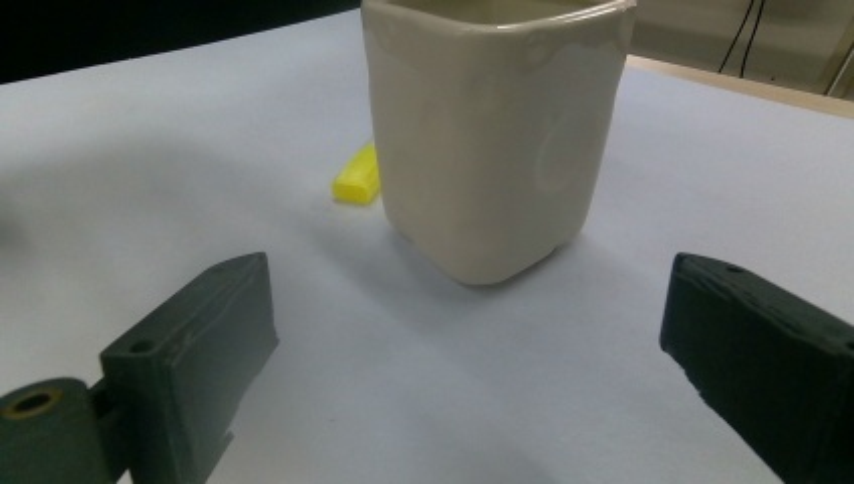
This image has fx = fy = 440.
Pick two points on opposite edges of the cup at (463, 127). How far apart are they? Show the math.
Actual span ~ 9.5 cm
Opposite edges: (370, 113), (603, 150)
Apparent span = sqrt((603 - 370)**2 + (150 - 113)**2) = 236 px
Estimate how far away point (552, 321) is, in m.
0.177
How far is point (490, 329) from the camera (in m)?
0.175
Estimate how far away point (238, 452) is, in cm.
14.1
